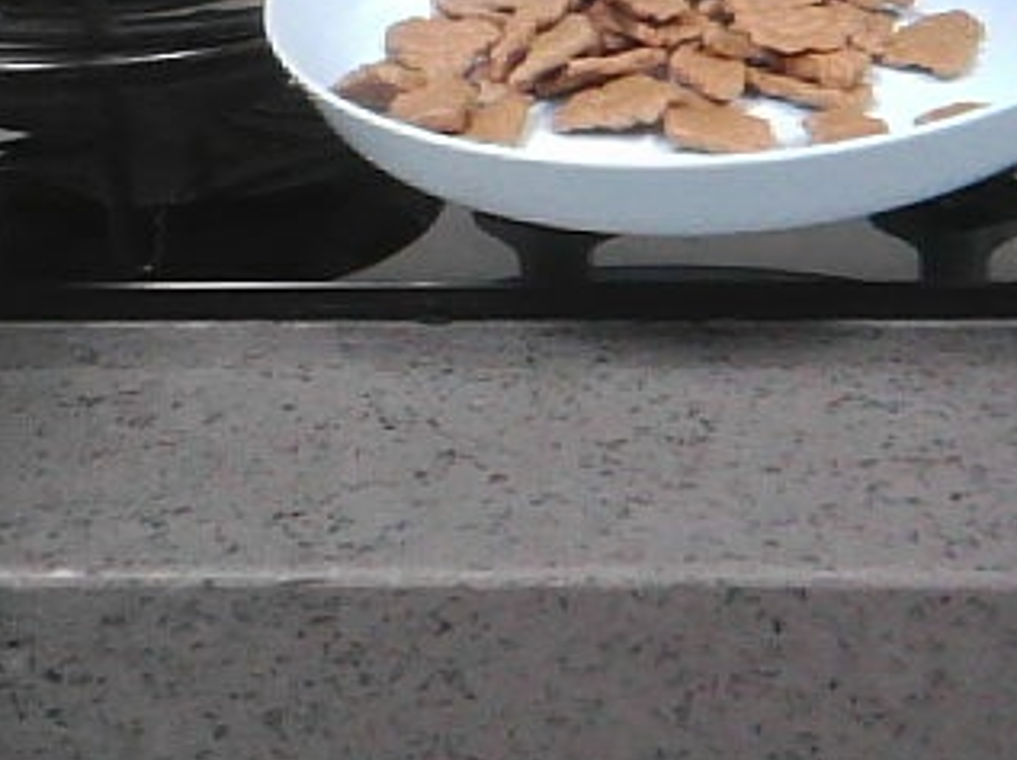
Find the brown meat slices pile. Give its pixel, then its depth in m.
(742, 43), 0.302 m
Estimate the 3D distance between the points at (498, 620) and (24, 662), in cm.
7.3
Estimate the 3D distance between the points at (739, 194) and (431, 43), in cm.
9.3
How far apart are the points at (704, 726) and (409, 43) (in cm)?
15.1
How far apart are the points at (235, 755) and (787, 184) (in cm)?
12.5
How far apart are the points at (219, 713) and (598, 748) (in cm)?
5.9
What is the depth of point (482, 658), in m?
0.238
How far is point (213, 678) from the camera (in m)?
0.240
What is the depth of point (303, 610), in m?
0.235
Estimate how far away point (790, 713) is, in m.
0.241
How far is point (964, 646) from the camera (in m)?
0.236
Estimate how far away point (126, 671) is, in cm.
24.0
